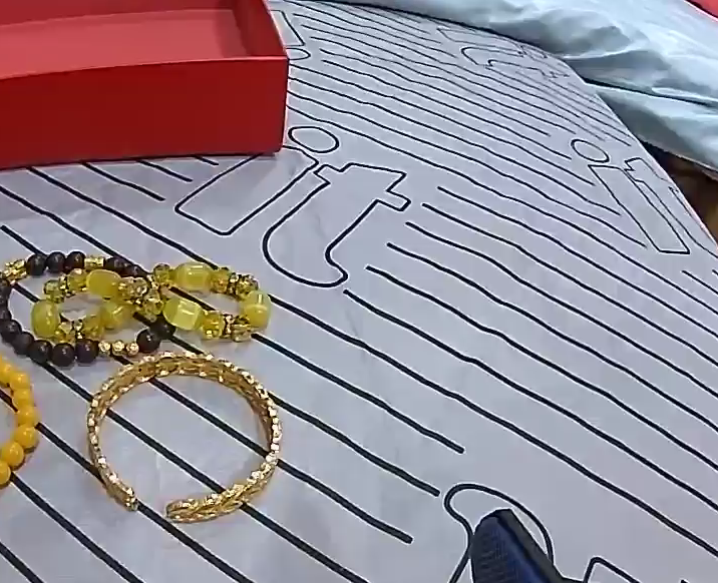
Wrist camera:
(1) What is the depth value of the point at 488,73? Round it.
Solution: Approximately 43 cm
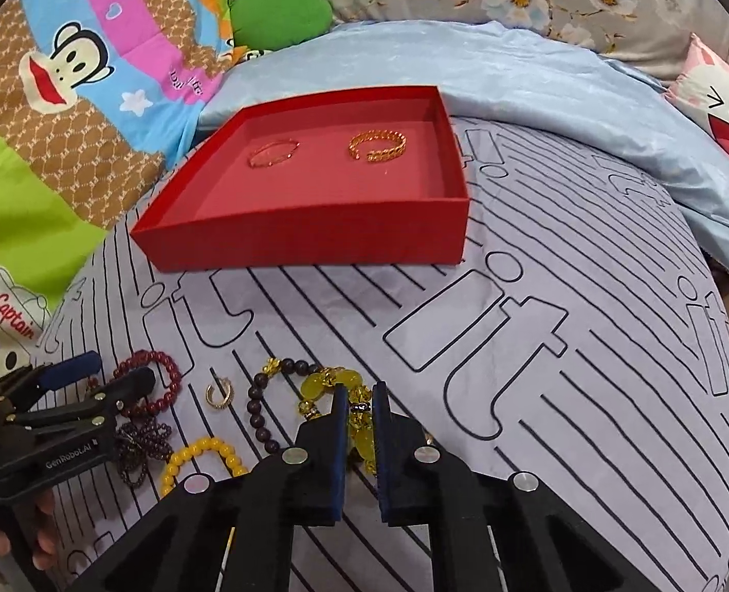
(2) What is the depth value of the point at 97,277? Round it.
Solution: Approximately 25 cm
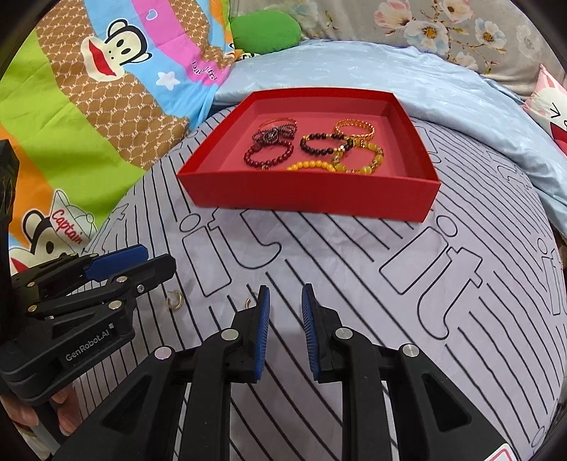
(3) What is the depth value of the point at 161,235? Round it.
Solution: Approximately 22 cm
